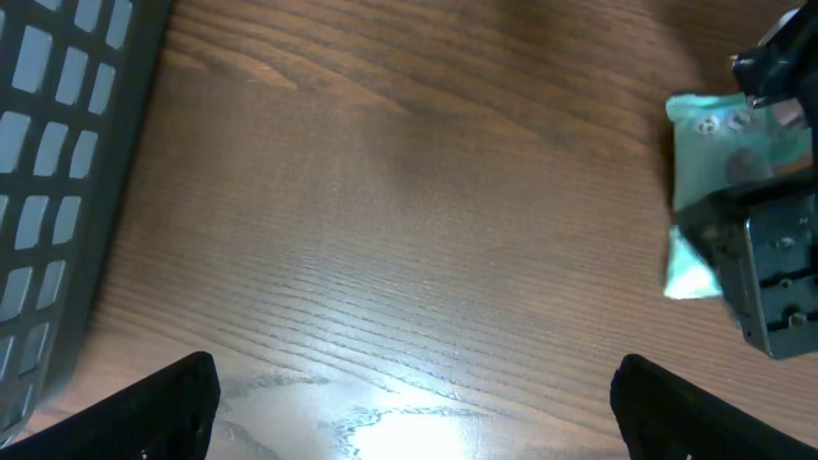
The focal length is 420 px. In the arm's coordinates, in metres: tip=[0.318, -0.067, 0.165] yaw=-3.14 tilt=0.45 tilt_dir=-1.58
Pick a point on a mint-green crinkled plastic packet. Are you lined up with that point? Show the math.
Mint-green crinkled plastic packet: at (736, 148)
Spot straight below the gripper: (408, 280)
Offset right in the picture ≈ 0.191 m
Offset up in the picture ≈ 0.084 m
Picture right, in the arm's axes = (cos(yaw), sin(yaw)) = (cos(-3.14), sin(-3.14)) = (-1.000, -0.002)
Picture up, in the arm's axes = (-sin(yaw), cos(yaw)) = (0.002, -1.000)
Move = offset right · picture right + offset up · picture up = 0.191 · (-1.000, -0.002) + 0.084 · (0.002, -1.000) = (-0.191, -0.084) m
Target = tip + move = (0.318, -0.067) + (-0.191, -0.084) = (0.127, -0.151) m
Length of the move = √((-0.191)² + (-0.084)²) = 0.209 m
Lined up (within 0.02 m)? 0.209 ≥ 0.02, so no
